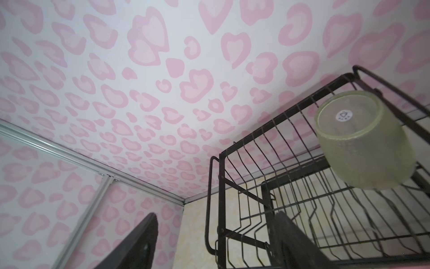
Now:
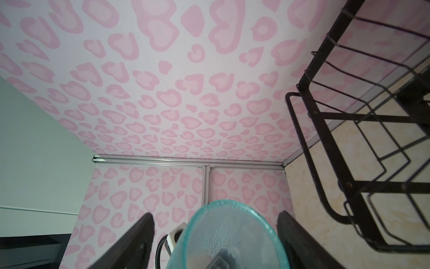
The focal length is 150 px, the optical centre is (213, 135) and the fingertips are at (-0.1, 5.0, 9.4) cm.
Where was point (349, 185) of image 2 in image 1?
[222, 231]
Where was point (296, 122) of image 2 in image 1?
[210, 174]
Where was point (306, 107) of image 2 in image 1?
[219, 170]
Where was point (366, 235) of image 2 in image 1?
[219, 262]
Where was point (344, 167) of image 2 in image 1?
[223, 218]
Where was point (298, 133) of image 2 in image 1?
[209, 182]
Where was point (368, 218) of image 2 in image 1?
[223, 252]
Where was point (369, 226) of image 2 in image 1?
[222, 257]
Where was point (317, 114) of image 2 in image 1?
[222, 178]
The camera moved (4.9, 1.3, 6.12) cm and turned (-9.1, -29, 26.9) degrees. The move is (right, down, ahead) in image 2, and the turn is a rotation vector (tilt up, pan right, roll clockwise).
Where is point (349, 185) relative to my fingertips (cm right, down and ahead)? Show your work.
Same point in image 1: (222, 231)
Lens distortion: small
With the camera's turn undone = (222, 231) rotated by (9.1, 29, -26.9) degrees = (349, 184)
Parallax in y = 184 - 185 = -1 px, too small to triangulate
Depth by eye: about 15.6 cm
Right of the camera: about 14.1 cm
Down from the camera: about 4.9 cm
From the fingertips = (right, down, depth) - fingertips = (14.1, 4.9, 15.6) - (-0.1, 5.0, 9.4) = (14.2, -0.1, 6.2) cm
Between the fingers? no
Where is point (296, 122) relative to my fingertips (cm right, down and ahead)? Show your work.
Same point in image 1: (210, 174)
Lens distortion: small, but non-square pixels can throw off triangulation
Depth by eye: about 19.7 cm
Right of the camera = (x - centre x) * depth / focal length = (296 - 213) * 19.7 / 150 = 10.9 cm
Down from the camera = (y - centre y) * depth / focal length = (122 - 135) * 19.7 / 150 = -1.7 cm
From the fingertips = (right, down, depth) - fingertips = (10.9, -1.7, 19.7) - (-0.1, 5.0, 9.4) = (11.0, -6.7, 10.3) cm
Between the fingers? no
